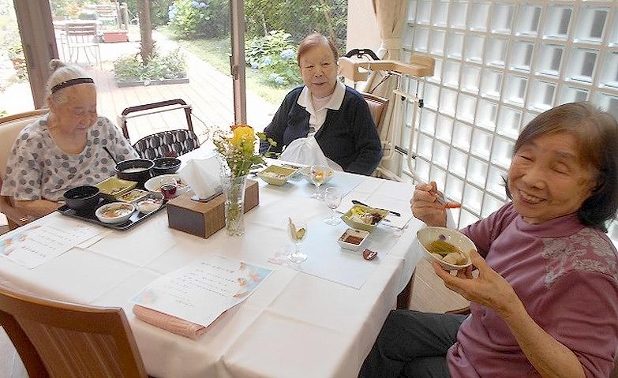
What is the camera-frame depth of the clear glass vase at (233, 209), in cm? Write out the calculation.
Edge pixels: (235, 177), (232, 236)
True span across the line of sight ≈ 18.5 cm
Span in pixels = √((235 − 232)² + (236 − 177)²) = 59 px
Focal length ≈ 450 px
Depth = focal length × true span / span in pixels = 450 × 18.5 / 59 = 141.1 cm
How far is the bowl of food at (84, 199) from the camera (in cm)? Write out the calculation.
Edge pixels: (63, 197), (100, 197)
True span across the line of sight ≈ 12.6 cm
Span in pixels = 100 − 63 = 37 px
Depth = focal length × true span / span in pixels = 450 × 12.6 / 37 = 153.2 cm
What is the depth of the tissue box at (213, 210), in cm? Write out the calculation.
Edge pixels: (167, 222), (259, 201)
True span across the line of sight ≈ 29.8 cm
Span in pixels = √((259 − 167)² + (222 − 201)²) = 94 px
Depth = focal length × true span / span in pixels = 450 × 29.8 / 94 = 142.7 cm
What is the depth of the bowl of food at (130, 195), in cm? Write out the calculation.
Edge pixels: (116, 199), (149, 192)
True span across the line of sight ≈ 12.6 cm
Span in pixels = √((149 − 116)² + (199 − 192)²) = 34 px
Depth = focal length × true span / span in pixels = 450 × 12.6 / 34 = 166.8 cm
